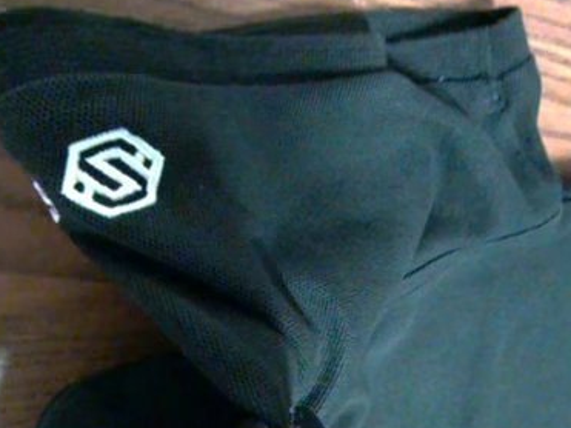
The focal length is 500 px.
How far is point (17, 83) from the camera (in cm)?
10.5
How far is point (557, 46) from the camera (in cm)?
17.7
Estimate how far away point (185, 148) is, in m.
0.123
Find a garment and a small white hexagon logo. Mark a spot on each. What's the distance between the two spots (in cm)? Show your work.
Garment: at (508, 322), depth ≈ 19.2 cm
Small white hexagon logo: at (114, 163), depth ≈ 11.4 cm
Offset in the image plane ≈ 13.4 cm
Depth offset = 19.2 − 11.4 = 7.8 cm
Straight-line distance = √(offset in the image plane² + depth offset²) = √(13.4² + 7.8²) = 15.5 cm
